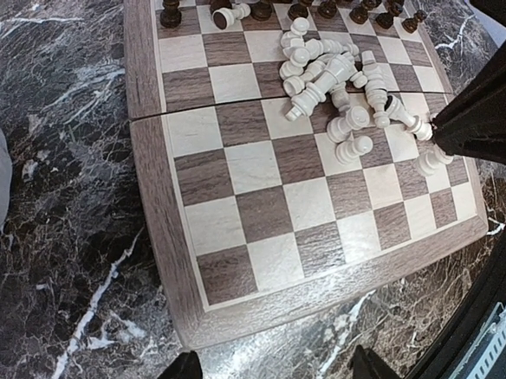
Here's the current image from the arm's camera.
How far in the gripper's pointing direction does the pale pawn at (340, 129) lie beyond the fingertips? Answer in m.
0.13 meters

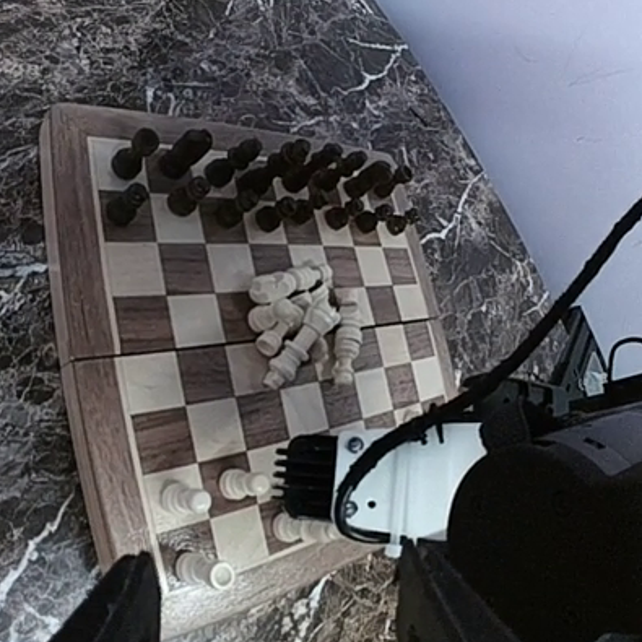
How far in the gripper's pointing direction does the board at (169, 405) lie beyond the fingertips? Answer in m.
0.16 meters

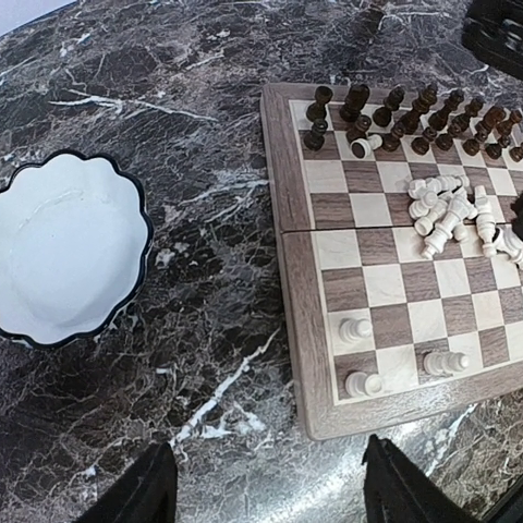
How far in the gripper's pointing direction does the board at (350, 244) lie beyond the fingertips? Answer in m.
0.18 meters

